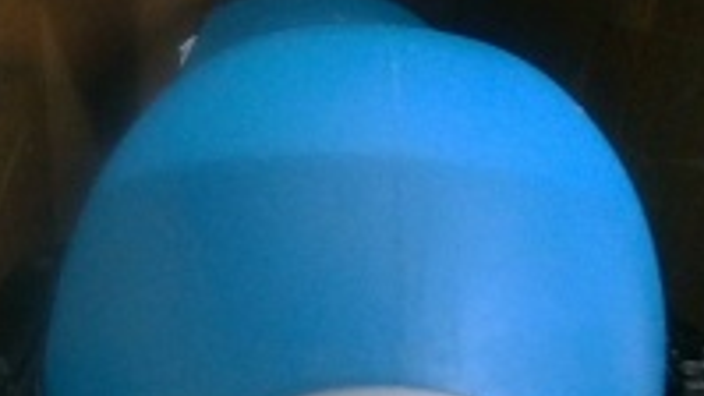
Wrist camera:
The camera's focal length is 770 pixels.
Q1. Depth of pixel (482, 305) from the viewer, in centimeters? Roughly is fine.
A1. 7 centimeters

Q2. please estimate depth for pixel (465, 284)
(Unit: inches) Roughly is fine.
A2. 3 inches

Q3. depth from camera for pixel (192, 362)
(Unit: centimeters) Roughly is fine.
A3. 7 centimeters

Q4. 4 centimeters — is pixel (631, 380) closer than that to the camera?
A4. No

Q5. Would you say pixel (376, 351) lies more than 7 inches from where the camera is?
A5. No

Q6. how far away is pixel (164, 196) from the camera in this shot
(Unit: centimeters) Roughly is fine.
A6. 7 centimeters

